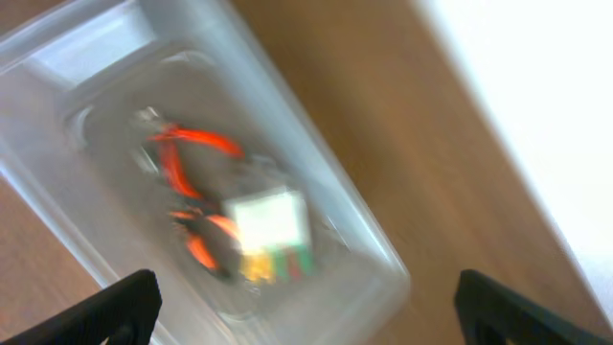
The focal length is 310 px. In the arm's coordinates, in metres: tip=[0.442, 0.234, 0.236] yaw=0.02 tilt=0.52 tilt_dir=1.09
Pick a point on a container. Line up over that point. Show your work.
Container: pixel (109, 57)
Spot straight below the gripper: (247, 213)
Gap right in the picture ≈ -0.121 m
Gap up in the picture ≈ 0.138 m
Picture right, in the arm's axes = (cos(yaw), sin(yaw)) = (cos(0.02), sin(0.02)) = (1.000, 0.020)
Picture up, in the arm's axes = (-sin(yaw), cos(yaw)) = (-0.020, 1.000)
Move = gap right × picture right + gap up × picture up = -0.121 × (1.000, 0.020) + 0.138 × (-0.020, 1.000) = (-0.124, 0.136) m
Target = tip + move = (0.442, 0.234) + (-0.124, 0.136) = (0.318, 0.370) m
Length of the move = √((-0.124)² + 0.136²) = 0.184 m
Already lined up (within 0.02 m)? 0.184 ≥ 0.02, so no
